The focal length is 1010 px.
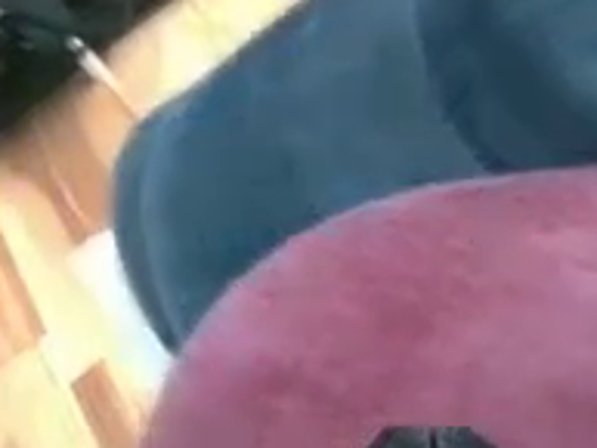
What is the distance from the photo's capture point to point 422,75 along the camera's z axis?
0.202m

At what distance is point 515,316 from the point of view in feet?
0.433

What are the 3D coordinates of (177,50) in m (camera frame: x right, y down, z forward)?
(-0.071, -0.102, 0.610)

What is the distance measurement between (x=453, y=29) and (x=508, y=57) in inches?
0.65

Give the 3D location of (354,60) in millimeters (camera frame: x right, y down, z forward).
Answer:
(12, -34, 216)

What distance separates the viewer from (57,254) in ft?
1.794

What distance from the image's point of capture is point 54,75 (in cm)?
63.6

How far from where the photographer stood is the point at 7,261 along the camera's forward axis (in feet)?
1.846

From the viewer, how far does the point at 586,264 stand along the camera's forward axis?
0.438 feet

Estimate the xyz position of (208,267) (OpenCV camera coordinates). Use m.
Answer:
(-0.019, 0.010, 0.220)

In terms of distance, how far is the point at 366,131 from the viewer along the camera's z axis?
0.206 m

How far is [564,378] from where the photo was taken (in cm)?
12.1

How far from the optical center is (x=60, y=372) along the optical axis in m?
0.492
